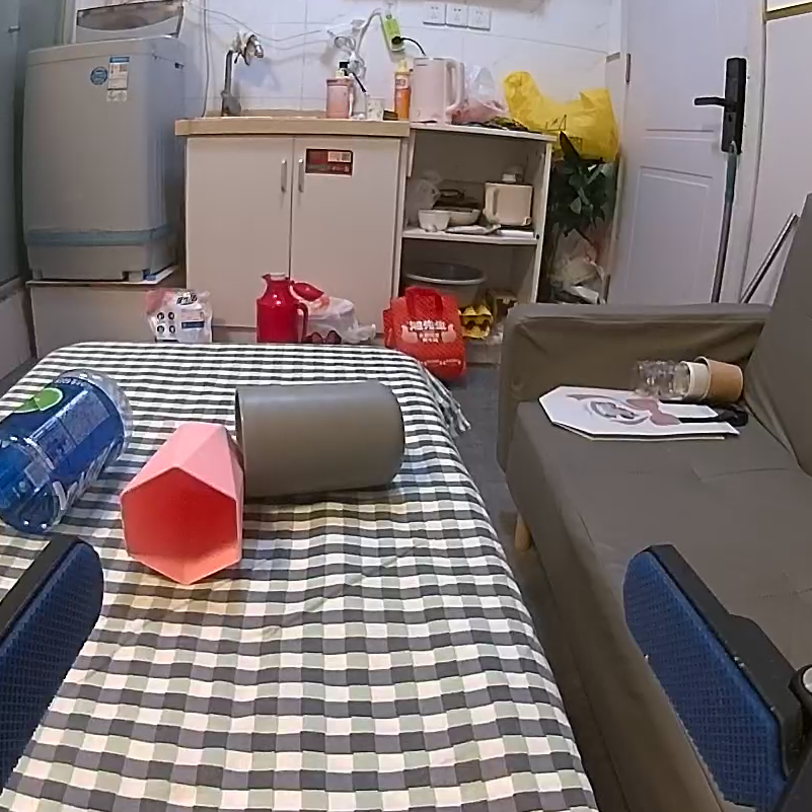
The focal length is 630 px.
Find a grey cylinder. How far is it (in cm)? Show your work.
Position in the image: (308, 439)
Opposite edges: (239, 443), (403, 431)
Size in the image = √((403 - 239)² + (443 - 431)²) = 164 px
Physical size ≈ 10.1 cm
Depth = focal length · physical size / size in the image = 630 · 10.1 / 164 = 38.8 cm
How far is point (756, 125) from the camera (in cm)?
121.3
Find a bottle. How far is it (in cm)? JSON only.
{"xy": [61, 439], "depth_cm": 33.4}
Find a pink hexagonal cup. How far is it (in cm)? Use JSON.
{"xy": [185, 498], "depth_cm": 29.8}
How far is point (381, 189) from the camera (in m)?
1.93
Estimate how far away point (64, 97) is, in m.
1.71
